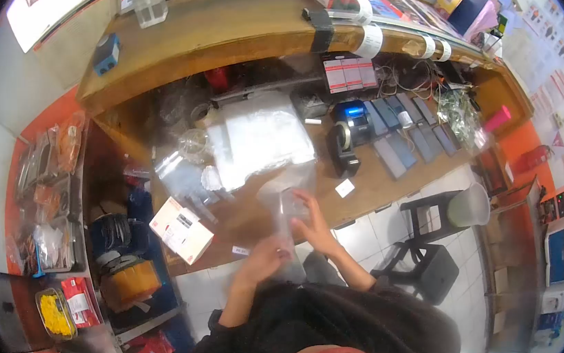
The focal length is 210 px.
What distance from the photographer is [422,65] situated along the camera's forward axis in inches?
32.07

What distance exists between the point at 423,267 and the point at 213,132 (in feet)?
3.985

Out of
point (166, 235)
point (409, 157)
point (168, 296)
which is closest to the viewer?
point (166, 235)

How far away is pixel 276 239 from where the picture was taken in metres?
0.402

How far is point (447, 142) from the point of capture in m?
0.798

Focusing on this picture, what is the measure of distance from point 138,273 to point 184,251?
36.90 inches

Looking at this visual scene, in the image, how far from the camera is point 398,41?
420mm

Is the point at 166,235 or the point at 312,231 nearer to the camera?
the point at 312,231

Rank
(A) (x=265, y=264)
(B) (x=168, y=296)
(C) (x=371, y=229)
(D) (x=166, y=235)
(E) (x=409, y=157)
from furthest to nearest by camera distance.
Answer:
(C) (x=371, y=229)
(B) (x=168, y=296)
(E) (x=409, y=157)
(D) (x=166, y=235)
(A) (x=265, y=264)

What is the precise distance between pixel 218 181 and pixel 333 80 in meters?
0.542

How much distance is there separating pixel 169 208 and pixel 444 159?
1103 millimetres

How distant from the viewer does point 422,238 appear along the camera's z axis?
4.145 ft

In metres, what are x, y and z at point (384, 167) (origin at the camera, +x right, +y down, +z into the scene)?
(0.377, -0.032, 0.721)

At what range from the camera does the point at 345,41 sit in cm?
40.2

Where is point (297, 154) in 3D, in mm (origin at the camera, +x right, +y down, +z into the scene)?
(48, -70, 669)

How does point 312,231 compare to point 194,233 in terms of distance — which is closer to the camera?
point 312,231

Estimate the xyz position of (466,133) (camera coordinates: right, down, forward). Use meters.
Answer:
(1.019, -0.243, 0.826)

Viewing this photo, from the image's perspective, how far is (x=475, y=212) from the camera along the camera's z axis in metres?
0.927

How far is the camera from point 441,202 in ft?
3.531

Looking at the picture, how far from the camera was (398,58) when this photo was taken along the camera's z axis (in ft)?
2.632

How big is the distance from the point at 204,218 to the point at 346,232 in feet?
3.951

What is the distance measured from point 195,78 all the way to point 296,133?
42.2cm

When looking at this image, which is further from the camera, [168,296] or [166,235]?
[168,296]
